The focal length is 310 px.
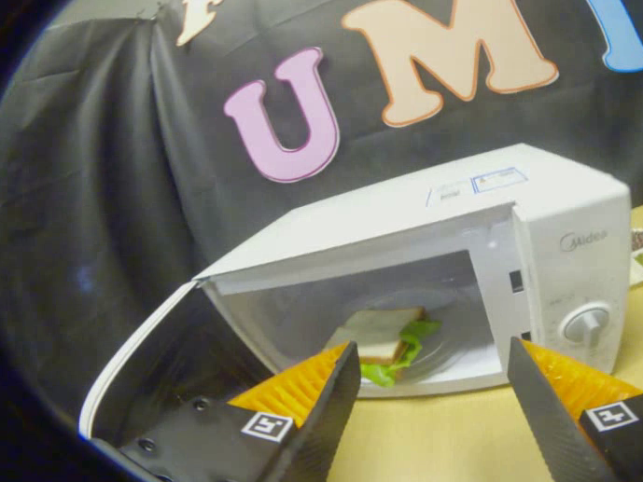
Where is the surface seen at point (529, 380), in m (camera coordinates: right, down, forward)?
(0.080, 0.072, 0.090)

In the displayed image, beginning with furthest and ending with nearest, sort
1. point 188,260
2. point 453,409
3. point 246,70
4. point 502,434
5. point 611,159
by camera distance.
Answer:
point 188,260, point 246,70, point 611,159, point 453,409, point 502,434

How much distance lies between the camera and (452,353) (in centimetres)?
30.8

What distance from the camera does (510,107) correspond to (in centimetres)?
40.6

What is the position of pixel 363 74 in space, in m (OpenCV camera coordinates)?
(0.055, -0.365, 0.495)

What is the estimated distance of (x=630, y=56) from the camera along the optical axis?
0.722ft

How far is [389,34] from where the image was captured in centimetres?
43.7

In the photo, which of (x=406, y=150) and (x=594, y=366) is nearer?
(x=594, y=366)

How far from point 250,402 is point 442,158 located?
0.541m

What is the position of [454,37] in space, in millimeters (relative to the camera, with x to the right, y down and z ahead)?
(206, -429, 387)

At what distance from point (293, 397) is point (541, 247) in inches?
6.66

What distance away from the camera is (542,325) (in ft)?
0.571

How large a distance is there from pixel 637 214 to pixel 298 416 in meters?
0.701

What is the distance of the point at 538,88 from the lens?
36.3cm

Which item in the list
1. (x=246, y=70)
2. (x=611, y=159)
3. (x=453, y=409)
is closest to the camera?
(x=453, y=409)

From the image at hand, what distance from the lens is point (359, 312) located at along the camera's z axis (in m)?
0.437

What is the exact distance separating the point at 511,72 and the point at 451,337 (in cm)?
52.1

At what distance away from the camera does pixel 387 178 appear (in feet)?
1.863

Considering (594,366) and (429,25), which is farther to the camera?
(429,25)

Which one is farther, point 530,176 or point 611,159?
point 611,159

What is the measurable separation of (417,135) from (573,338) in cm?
47.3

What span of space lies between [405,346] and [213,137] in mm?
640

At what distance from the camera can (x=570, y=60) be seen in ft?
0.994
